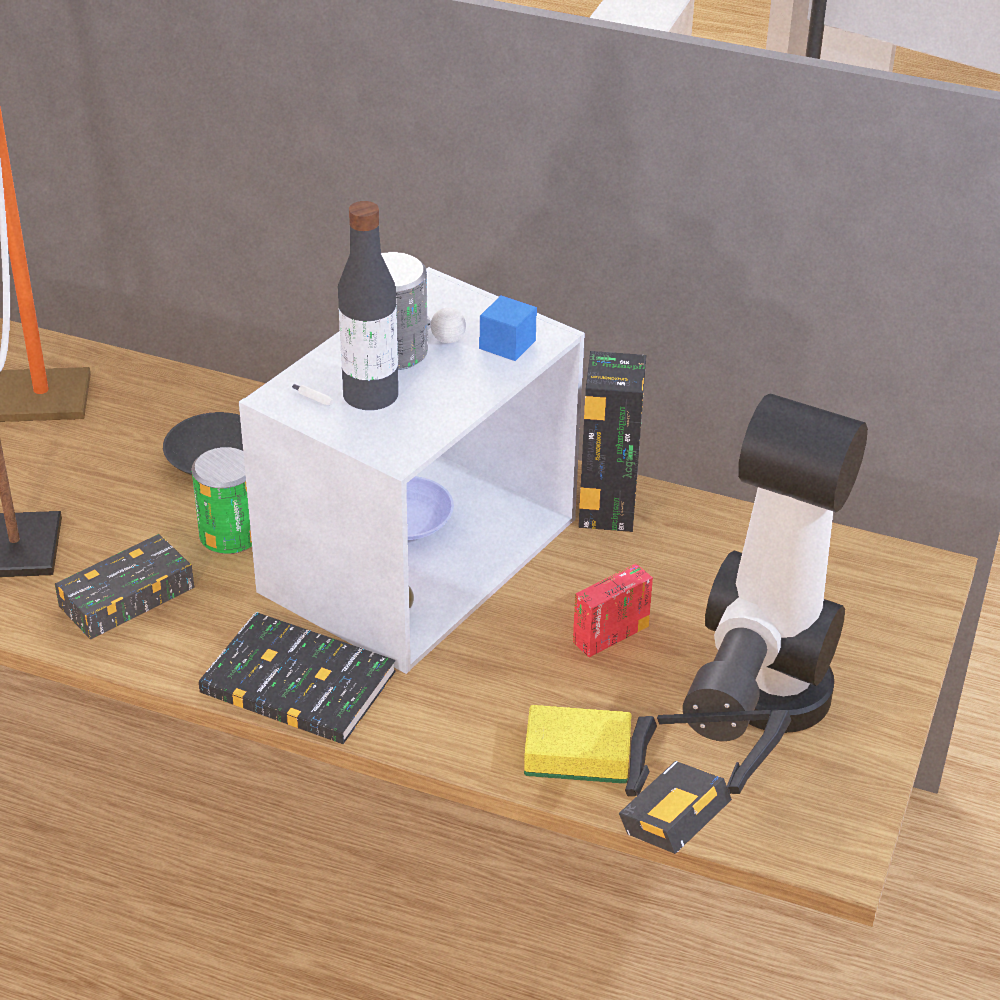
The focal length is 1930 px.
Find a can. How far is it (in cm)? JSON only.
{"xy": [222, 500], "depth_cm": 223.6}
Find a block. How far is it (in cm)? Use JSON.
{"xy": [507, 328], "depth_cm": 210.8}
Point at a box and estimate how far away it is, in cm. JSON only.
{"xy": [124, 586], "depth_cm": 219.5}
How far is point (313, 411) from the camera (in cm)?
205.7
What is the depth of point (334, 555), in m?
2.109
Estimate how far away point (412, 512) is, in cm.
234.0
